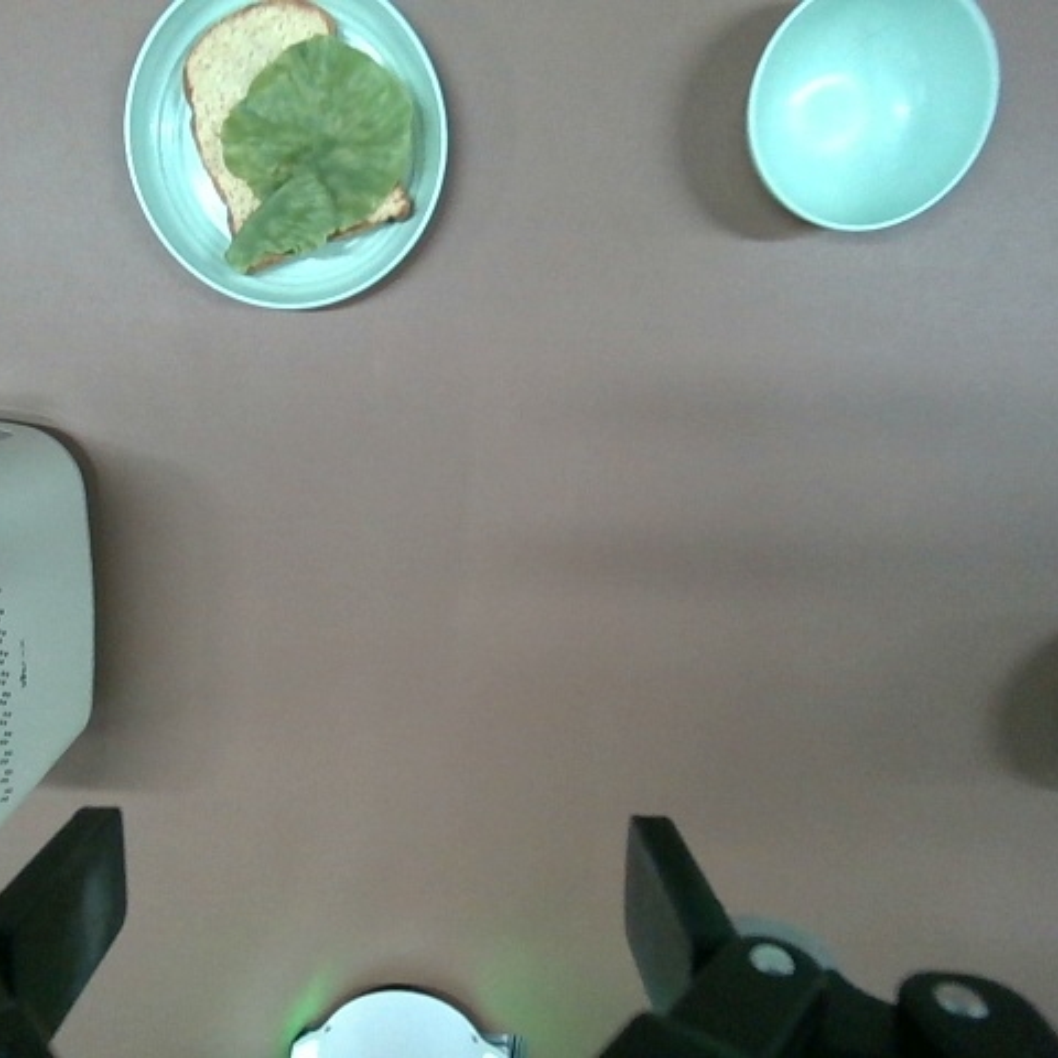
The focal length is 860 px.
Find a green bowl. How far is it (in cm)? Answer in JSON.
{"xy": [871, 109], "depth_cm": 51.1}
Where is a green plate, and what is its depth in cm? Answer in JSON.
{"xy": [186, 210], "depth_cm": 54.3}
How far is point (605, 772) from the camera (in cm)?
65.5
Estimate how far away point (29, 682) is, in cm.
52.7
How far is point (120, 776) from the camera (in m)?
0.68
